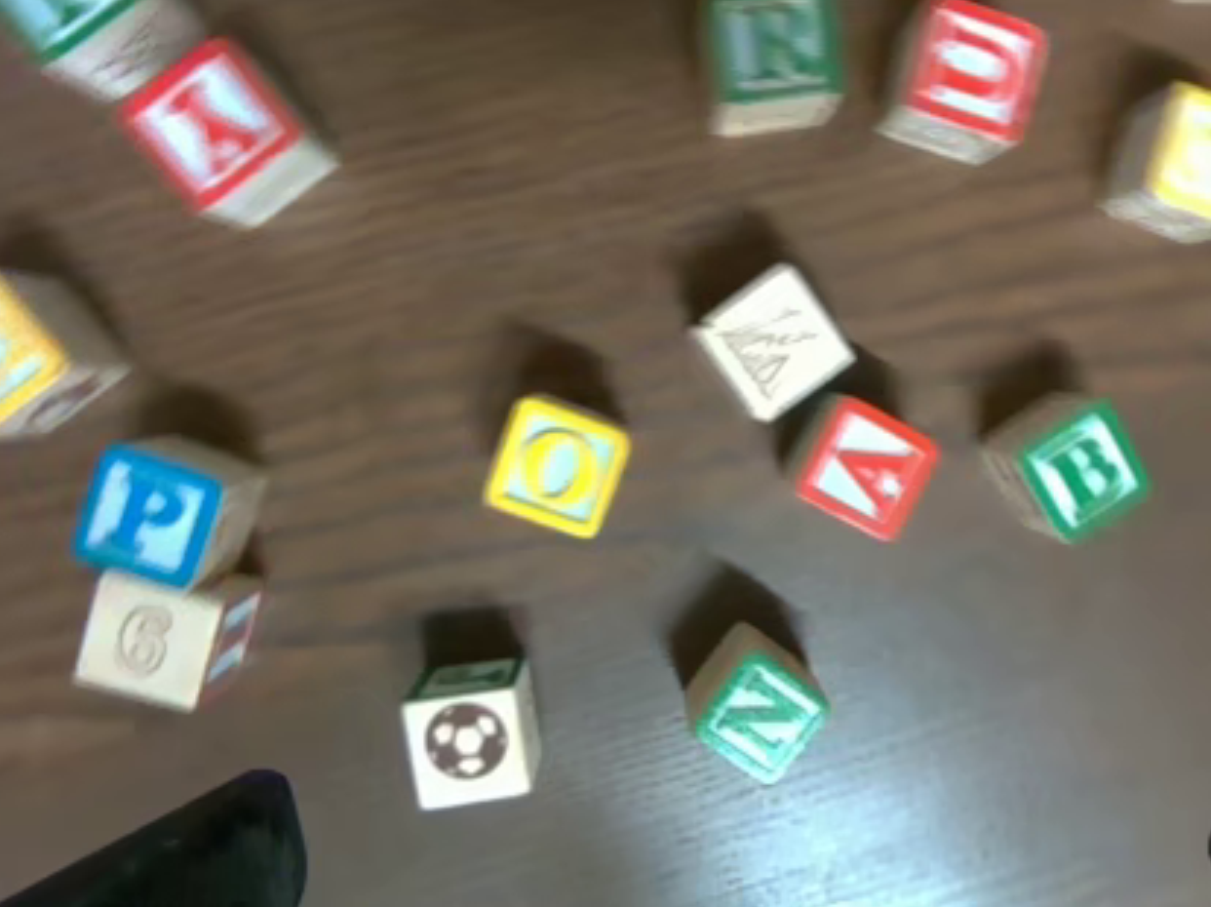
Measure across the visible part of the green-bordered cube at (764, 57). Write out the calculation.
Physical size ≈ 3.3 cm
Endpoints: (710, 62), (841, 52)
Size in the image = √((841 − 710)² + (62 − 52)²) = 131 px
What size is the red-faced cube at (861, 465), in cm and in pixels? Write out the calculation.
Physical size ≈ 3.4 cm
Endpoints: (808, 439), (920, 495)
Size in the image = √((920 − 808)² + (495 − 439)²) = 125 px
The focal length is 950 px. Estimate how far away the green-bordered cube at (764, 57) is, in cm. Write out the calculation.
Distance from the camera = focal length × physical size / size in the image = 950 × 3.3 / 131 = 23.9 cm
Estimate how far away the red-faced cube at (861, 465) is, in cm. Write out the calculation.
Distance from the camera = focal length × physical size / size in the image = 950 × 3.4 / 125 = 25.8 cm
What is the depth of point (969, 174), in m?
0.276
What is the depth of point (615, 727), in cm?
28.7
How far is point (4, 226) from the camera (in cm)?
25.0
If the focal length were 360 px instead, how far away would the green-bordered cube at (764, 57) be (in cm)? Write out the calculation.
Distance from the camera = focal length × physical size / size in the image = 360 × 3.3 / 131 = 9.1 cm
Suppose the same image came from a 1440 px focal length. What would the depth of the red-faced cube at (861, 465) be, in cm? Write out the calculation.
Distance from the camera = focal length × physical size / size in the image = 1440 × 3.4 / 125 = 39.2 cm
